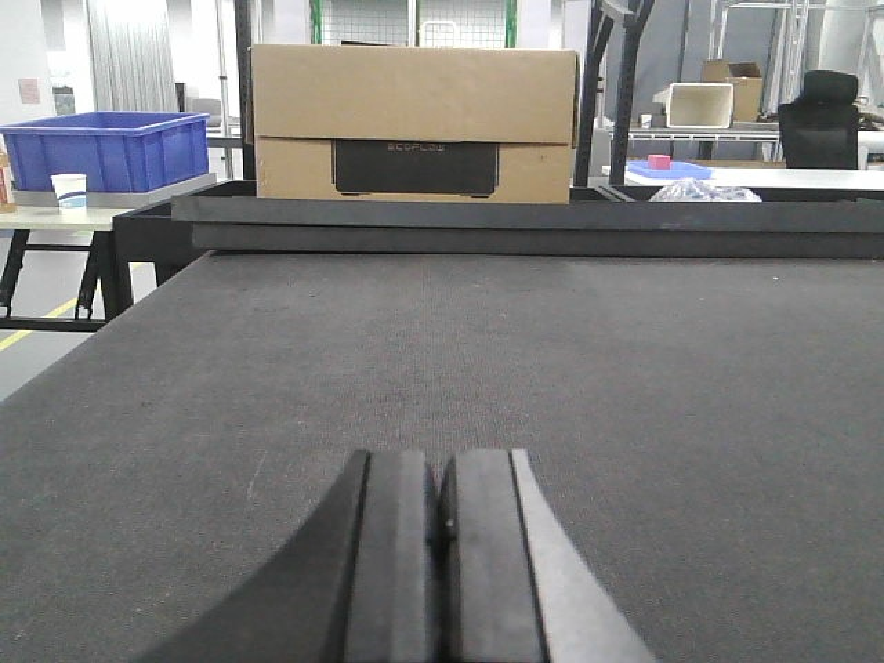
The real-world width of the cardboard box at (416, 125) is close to 8.2 in.
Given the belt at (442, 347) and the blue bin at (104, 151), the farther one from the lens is the blue bin.
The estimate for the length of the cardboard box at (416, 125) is 17.7 in.
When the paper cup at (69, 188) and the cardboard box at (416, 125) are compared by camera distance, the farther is the paper cup.
